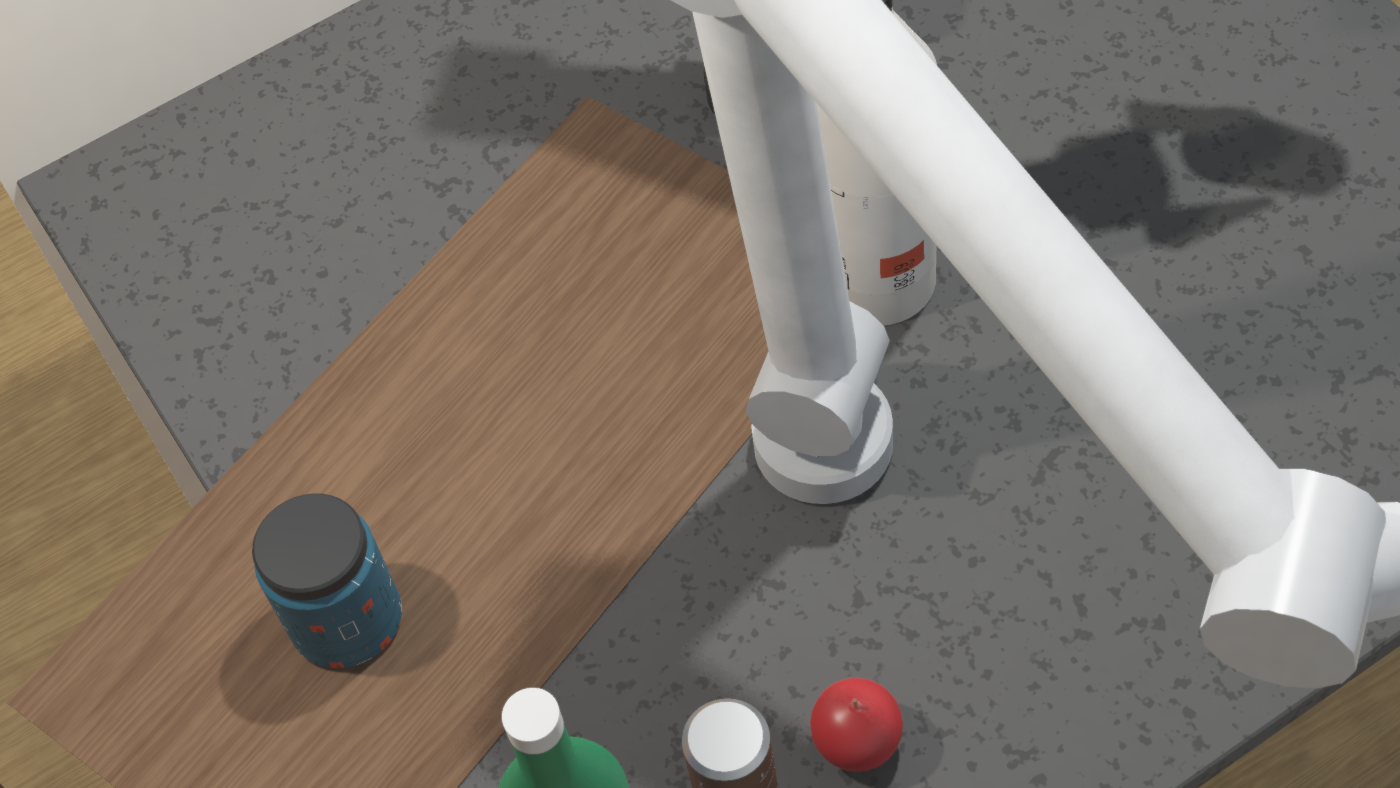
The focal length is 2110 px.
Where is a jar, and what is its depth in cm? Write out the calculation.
Position in the image: (326, 580)
Edge pixels: (273, 607), (380, 553)
Apparent size = √((380 − 273)² + (607 − 553)²) = 120 px
Physical size ≈ 7.8 cm
Depth = focal length × physical size / apparent size = 2110 × 7.8 / 120 = 137.2 cm
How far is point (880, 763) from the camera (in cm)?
136.0
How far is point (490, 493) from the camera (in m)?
1.524
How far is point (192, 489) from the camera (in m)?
2.148
